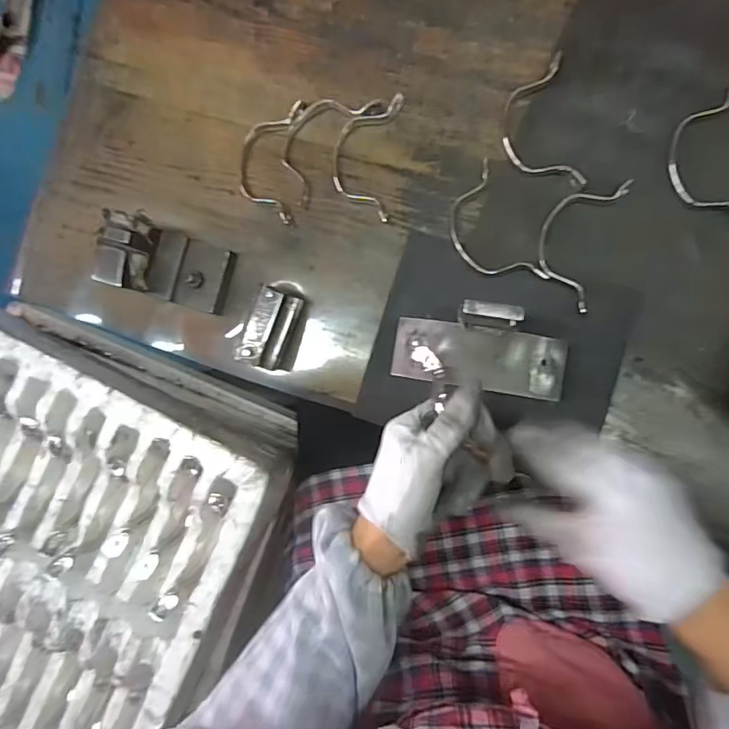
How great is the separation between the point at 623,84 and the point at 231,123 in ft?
1.193

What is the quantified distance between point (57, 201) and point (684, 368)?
0.615m

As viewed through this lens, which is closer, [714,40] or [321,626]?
[321,626]

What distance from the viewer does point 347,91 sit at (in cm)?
48.5

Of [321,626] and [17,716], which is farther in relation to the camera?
[17,716]

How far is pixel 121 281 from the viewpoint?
0.431m

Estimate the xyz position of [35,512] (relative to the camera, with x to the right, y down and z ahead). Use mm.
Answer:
(-326, 147, 498)

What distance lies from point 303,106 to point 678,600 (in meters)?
0.497

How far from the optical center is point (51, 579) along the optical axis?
0.452m

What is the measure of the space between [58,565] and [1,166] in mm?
1374

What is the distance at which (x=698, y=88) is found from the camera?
0.428 m

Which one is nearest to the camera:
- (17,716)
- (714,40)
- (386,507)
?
(386,507)

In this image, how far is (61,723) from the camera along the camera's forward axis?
46.9cm

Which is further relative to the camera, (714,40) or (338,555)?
(714,40)

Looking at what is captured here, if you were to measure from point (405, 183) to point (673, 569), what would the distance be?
371 millimetres

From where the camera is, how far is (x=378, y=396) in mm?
469

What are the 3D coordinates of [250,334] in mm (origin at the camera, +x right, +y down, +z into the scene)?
(-98, -26, 434)

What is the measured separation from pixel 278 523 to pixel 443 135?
42.6cm

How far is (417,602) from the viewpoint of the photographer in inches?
18.67

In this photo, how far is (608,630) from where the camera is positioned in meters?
0.439

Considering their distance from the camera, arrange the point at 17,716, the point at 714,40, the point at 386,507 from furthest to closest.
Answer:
the point at 17,716, the point at 714,40, the point at 386,507

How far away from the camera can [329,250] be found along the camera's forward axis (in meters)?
0.475

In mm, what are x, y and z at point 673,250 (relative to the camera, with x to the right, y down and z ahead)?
(266, -98, 433)
